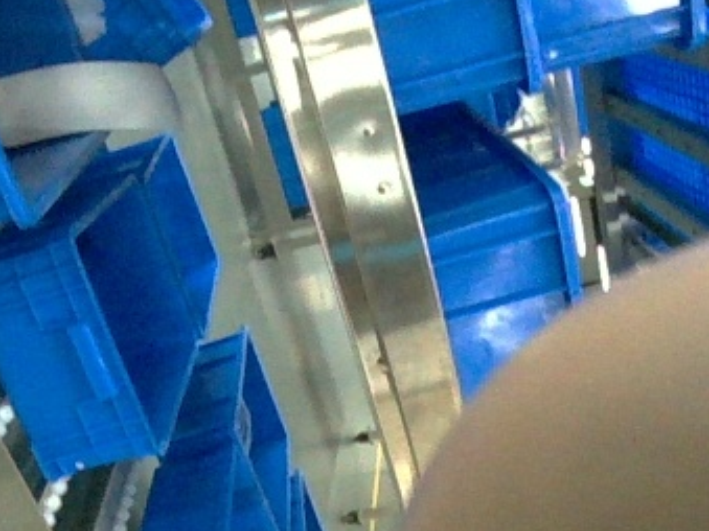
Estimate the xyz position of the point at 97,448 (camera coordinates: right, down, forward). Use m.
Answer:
(-0.332, 0.236, 1.067)

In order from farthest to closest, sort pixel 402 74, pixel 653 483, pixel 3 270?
pixel 3 270 > pixel 402 74 > pixel 653 483

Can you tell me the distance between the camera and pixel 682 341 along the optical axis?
0.06 metres

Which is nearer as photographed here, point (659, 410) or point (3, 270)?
point (659, 410)

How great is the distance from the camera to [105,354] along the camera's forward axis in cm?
102.9

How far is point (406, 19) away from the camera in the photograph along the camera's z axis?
787 mm

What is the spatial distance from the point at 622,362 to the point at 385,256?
779 mm

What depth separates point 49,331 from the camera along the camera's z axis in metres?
1.02

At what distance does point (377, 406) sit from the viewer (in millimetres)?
894

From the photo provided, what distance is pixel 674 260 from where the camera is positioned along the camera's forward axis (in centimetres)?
7.6

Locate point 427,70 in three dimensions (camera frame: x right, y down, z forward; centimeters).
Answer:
(6.8, -18.1, 80.5)

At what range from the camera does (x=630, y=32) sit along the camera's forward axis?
806 millimetres

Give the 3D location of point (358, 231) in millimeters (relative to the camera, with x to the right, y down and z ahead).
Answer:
(4, -33, 835)

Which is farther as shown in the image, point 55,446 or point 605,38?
point 55,446

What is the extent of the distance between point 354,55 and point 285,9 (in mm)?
71

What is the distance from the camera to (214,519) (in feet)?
4.40

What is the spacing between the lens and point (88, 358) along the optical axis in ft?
3.37

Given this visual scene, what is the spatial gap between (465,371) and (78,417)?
49.8 centimetres

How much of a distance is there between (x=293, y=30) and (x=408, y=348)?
33.3 cm

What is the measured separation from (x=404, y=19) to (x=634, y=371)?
0.76 meters

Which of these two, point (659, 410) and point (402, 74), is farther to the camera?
point (402, 74)

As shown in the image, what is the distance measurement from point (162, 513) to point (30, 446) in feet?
1.34

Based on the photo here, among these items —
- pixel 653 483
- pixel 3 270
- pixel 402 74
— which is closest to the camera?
pixel 653 483
